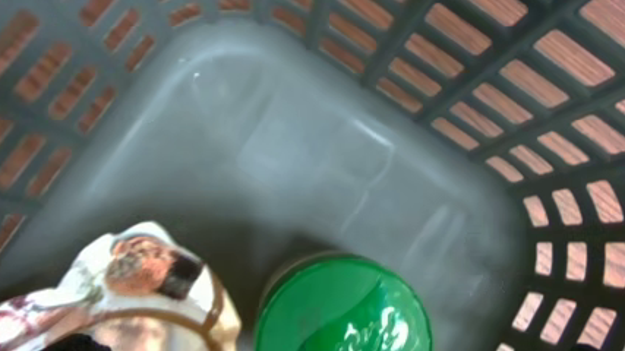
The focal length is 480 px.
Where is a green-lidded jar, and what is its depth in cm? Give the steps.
Location: (344, 340)
Edge pixels: (255, 348), (432, 348)
Apparent size = 432 - 255 = 177 px
Real size: about 6.4 cm
Depth = focal length * real size / apparent size = 480 * 6.4 / 177 = 17.4 cm
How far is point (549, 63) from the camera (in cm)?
16.3
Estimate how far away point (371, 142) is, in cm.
26.5
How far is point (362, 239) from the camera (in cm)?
26.0
